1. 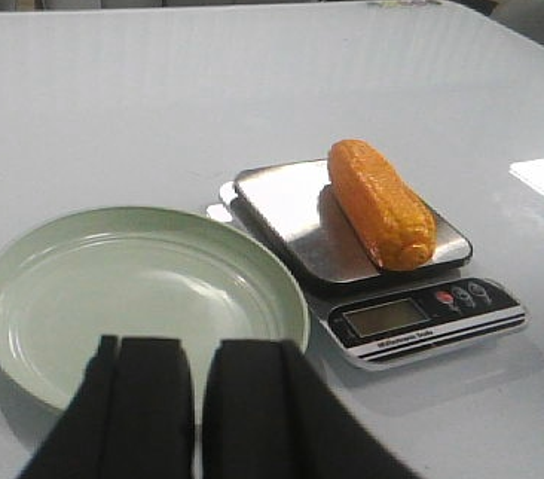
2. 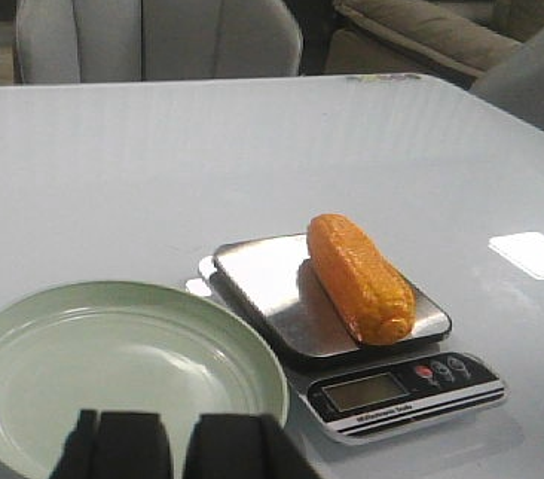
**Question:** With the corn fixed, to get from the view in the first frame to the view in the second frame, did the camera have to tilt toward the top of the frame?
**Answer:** yes

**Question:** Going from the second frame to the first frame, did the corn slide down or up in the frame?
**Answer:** up

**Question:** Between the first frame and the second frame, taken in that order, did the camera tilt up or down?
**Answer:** up

